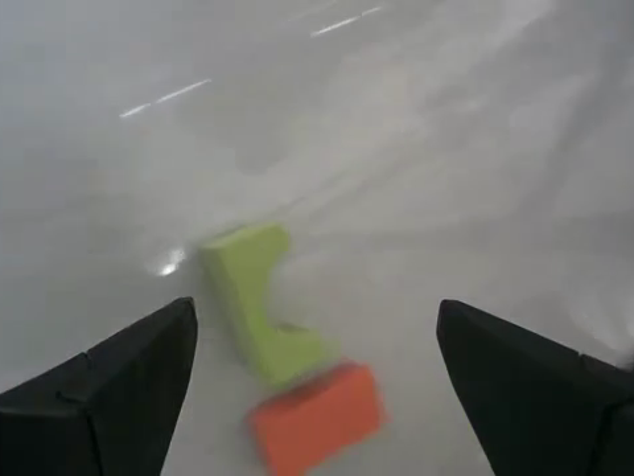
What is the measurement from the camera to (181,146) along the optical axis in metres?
0.177

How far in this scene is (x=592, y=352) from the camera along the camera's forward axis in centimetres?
31.7

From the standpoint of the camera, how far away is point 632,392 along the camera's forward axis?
0.065 metres

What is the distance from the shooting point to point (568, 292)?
0.994ft

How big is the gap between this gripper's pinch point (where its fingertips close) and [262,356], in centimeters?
6.5

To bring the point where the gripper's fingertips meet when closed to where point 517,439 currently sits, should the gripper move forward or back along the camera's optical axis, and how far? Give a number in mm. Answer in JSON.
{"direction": "back", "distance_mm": 30}

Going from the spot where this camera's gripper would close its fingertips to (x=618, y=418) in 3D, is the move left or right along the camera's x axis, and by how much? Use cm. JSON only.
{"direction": "right", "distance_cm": 3.9}

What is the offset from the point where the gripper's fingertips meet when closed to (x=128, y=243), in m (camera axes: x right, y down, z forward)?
(-0.077, -0.018, 0.056)

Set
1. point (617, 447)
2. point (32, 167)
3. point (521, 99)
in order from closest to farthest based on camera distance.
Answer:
point (617, 447)
point (32, 167)
point (521, 99)

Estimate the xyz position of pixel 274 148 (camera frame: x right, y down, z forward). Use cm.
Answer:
(-2.0, -4.1, 19.8)

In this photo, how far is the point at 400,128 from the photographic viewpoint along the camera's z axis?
0.769 feet

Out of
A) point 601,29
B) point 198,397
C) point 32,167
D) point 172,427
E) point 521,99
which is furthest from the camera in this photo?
point 601,29

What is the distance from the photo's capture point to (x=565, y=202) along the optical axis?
0.302 m

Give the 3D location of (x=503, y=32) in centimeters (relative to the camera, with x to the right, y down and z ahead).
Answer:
(11.4, -12.7, 27.3)

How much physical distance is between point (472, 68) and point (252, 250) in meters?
0.183

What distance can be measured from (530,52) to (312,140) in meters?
0.173

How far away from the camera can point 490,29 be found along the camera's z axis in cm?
26.8

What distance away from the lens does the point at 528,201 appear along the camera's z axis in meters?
0.284

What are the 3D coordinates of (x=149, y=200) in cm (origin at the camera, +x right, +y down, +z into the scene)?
(-6.9, -1.5, 17.0)

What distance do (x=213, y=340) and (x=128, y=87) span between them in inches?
4.36

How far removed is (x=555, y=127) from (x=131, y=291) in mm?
283

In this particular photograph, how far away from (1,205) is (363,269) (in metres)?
0.160

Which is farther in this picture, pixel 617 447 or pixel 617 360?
pixel 617 360

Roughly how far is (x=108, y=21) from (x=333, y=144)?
0.365 ft

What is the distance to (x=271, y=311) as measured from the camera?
0.196 meters

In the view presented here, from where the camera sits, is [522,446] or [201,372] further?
[201,372]

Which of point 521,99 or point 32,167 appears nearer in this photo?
point 32,167
